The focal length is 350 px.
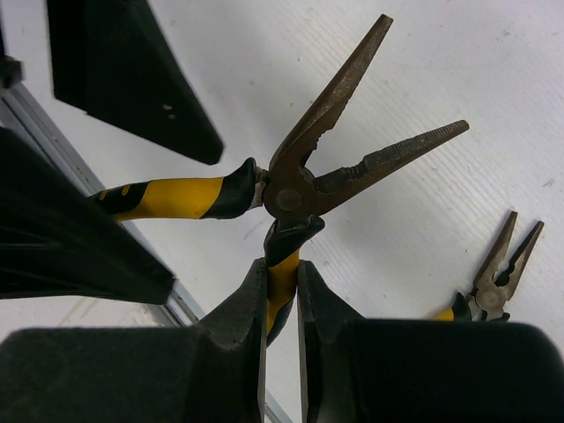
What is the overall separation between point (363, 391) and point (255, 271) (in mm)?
96

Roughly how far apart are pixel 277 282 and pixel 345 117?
163mm

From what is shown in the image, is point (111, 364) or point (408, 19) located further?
point (408, 19)

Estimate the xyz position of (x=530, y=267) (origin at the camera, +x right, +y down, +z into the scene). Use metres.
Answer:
(0.167, 0.036, 0.233)

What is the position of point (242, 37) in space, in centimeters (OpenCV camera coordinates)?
(-3.4, -13.7, 26.7)

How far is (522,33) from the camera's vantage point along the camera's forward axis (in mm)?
220

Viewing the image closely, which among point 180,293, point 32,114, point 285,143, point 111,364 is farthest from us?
point 32,114

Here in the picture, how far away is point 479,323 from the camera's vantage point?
34 millimetres

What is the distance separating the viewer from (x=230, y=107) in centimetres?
27.6

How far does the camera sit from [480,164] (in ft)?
0.77

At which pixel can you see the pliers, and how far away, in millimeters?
[287,194], 114 millimeters

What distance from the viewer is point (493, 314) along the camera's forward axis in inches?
9.15

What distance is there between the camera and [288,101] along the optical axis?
26.3 cm

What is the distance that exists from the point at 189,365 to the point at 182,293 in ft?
0.94

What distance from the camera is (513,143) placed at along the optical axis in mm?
228

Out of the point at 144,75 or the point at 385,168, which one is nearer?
the point at 385,168

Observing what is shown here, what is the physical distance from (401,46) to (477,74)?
0.05 m

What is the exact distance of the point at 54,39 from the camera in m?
0.13
